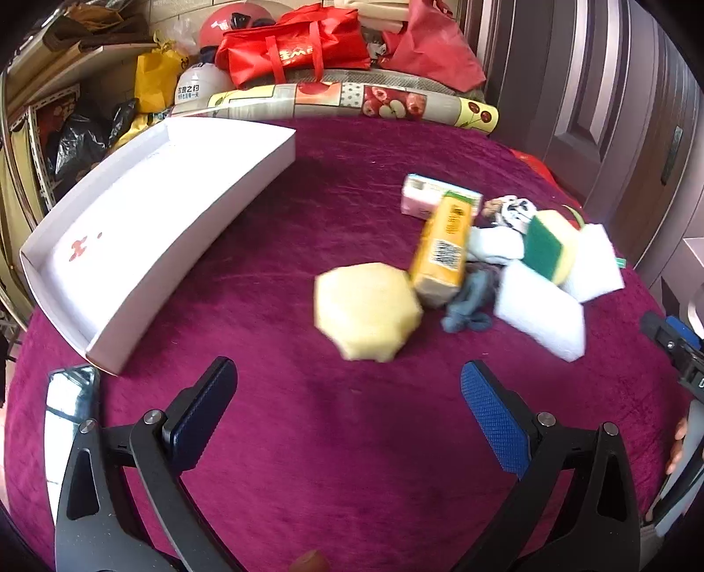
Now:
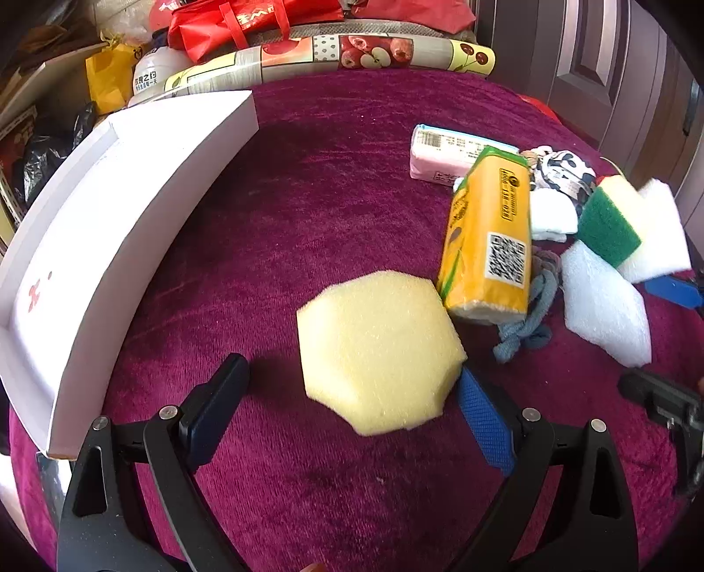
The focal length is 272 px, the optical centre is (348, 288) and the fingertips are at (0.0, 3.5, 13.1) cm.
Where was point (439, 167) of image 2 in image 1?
[421, 205]
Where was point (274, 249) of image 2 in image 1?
[298, 245]
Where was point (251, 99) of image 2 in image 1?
[294, 136]
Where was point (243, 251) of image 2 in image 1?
[277, 243]
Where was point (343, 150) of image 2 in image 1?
[354, 187]
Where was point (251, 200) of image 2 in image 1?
[284, 212]
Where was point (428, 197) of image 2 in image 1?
[411, 227]
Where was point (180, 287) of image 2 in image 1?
[228, 259]
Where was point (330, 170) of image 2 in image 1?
[343, 201]
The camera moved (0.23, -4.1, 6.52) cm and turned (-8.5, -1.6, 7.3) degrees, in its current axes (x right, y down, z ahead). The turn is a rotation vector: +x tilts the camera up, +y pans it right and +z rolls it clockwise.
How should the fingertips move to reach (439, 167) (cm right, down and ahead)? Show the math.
Same point in image 1: (421, 205)
Lens distortion: too large to triangulate
Depth ≈ 15.6 cm
Right of the camera ≈ 5.8 cm
Down from the camera ≈ -7.8 cm
From the fingertips = (right, down, depth) - fingertips = (5.8, -7.8, 15.6) - (0.0, 3.5, 13.1) = (5.8, -11.3, 2.5) cm
Would closing now pinch that exact spot? no
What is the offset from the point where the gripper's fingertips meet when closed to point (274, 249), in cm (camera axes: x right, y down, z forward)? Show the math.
Same point in image 1: (298, 245)
Lens distortion: small
Corrected for the turn = (298, 245) rotated by (8.5, 1.6, -7.3) degrees = (296, 209)
Parallax in y = 209 - 249 = -40 px
Pixels from centre = 209 - 288 = -79 px
Depth = (focal length × move down - pixels from centre × move ahead) / parallax = (272 × (-4.1) - (-79) × 6.52) / (-40) = (-1115.2 - (-515.08)) / (-40) = -600.12 / (-40) = 15.0 cm
Right of the camera ≈ -4.3 cm
Down from the camera ≈ -2.2 cm
From the fingertips = (right, down, depth) - fingertips = (-4.3, -2.2, 15.0) - (0.0, 3.5, 13.1) = (-4.3, -5.7, 1.9) cm
Would closing now pinch that exact spot? no
